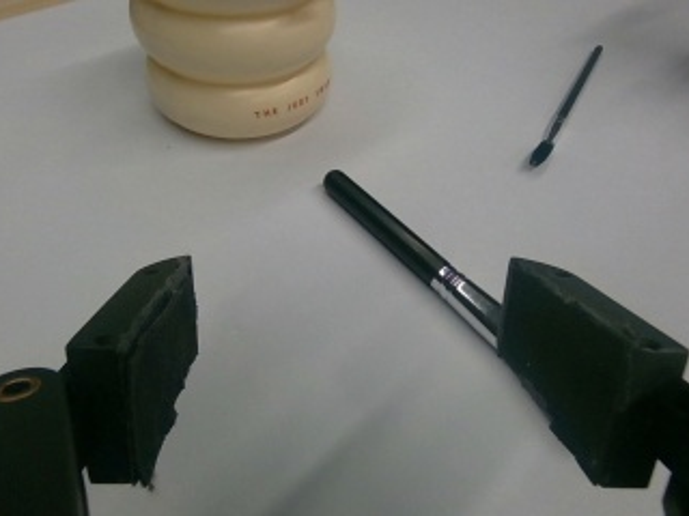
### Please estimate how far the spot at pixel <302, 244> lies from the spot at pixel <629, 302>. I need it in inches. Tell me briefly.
Straight line: 5.6 inches.

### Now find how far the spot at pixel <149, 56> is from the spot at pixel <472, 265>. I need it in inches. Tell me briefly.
About 7.5 inches apart.

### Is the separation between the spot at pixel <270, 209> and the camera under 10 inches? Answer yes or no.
Yes.

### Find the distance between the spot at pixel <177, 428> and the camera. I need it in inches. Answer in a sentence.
It's roughly 6.0 inches from the lens.

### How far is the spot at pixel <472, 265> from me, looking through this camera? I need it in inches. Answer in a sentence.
I'd estimate 8.3 inches.

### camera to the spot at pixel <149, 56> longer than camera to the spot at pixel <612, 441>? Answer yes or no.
Yes.

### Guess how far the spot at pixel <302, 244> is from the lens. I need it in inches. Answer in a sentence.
That's 8.2 inches.

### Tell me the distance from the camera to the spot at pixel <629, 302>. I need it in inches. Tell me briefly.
Roughly 8.2 inches from the viewpoint.

